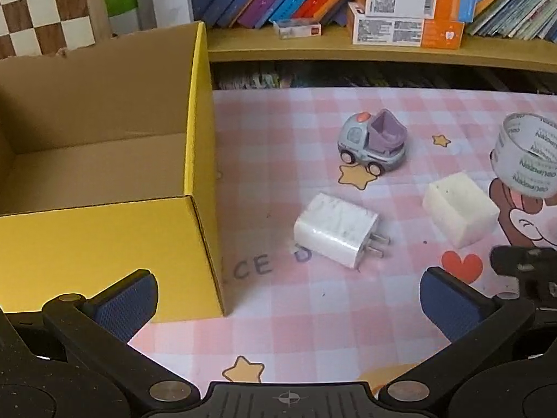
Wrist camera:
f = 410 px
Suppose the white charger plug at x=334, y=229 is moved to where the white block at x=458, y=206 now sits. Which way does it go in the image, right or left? right
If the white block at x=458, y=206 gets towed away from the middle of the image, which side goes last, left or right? left
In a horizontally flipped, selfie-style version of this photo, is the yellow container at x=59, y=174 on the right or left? right
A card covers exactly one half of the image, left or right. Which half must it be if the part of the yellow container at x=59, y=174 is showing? right
